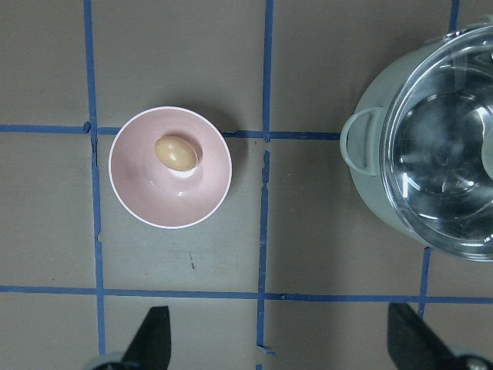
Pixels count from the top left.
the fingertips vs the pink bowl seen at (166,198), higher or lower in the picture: lower
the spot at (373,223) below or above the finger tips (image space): above
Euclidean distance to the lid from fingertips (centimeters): 37.7
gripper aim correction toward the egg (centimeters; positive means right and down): [-10.8, -6.7]
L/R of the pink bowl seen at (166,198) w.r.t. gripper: left
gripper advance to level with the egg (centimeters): 31.0
